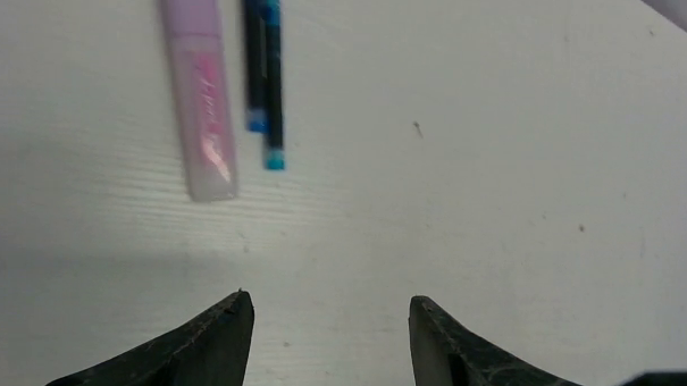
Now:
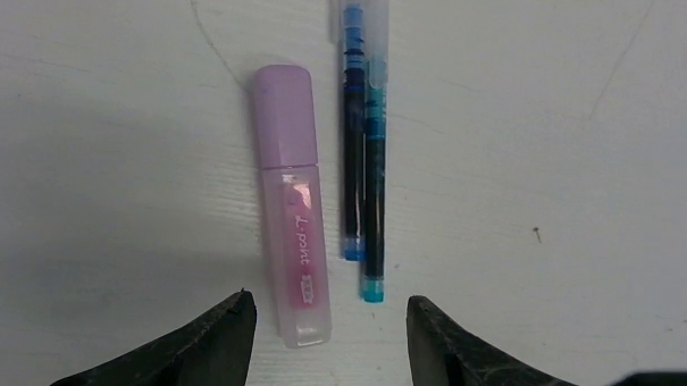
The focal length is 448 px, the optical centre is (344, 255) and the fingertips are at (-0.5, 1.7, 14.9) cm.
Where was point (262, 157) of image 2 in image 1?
[170, 26]
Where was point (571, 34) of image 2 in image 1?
out of view
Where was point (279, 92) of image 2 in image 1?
out of view
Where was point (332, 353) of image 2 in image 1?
[242, 216]
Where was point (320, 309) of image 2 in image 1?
[228, 167]
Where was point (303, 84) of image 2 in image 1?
out of view
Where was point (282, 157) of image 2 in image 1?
[188, 26]
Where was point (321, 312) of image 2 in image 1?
[229, 171]
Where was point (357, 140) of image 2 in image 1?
[257, 24]
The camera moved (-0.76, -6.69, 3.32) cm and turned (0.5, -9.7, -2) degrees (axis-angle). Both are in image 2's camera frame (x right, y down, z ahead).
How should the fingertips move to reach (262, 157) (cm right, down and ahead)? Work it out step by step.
In image 1: (170, 26)
Lens distortion: small
Corrected for the turn = (170, 26) rotated by (-0.5, 9.7, 2) degrees = (261, 37)
Parallax in y = 37 - 157 = -120 px
Pixels from centre = 37 - 255 = -218 px
Depth = (focal length × move down - pixels from centre × move ahead) / parallax = (448 × (-6.69) - (-218) × 3.32) / (-120) = (-2997.12 - (-723.76)) / (-120) = -2273.36 / (-120) = 18.9 cm
Right of the camera = (x - centre x) × depth / focal length = (262 - 344) × 18.9 / 448 = -3.5 cm
Down from the camera = (y - centre y) × depth / focal length = (157 - 255) × 18.9 / 448 = -4.1 cm
From the fingertips = (right, down, depth) - fingertips = (-3.5, -4.1, 18.9) - (-0.5, 1.7, 14.9) = (-3.0, -5.8, 4.0) cm
Is that point where the fingertips would close? no
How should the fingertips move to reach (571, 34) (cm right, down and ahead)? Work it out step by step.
In image 1: out of view, so can't triangulate
Depth by eye ≈ 24.2 cm
Right of the camera ≈ 12.5 cm
Down from the camera ≈ -12.1 cm
From the fingertips = (right, down, depth) - fingertips = (12.5, -12.1, 24.2) - (-0.5, 1.7, 14.9) = (13.0, -13.8, 9.3) cm
Is that point where the fingertips would close? no
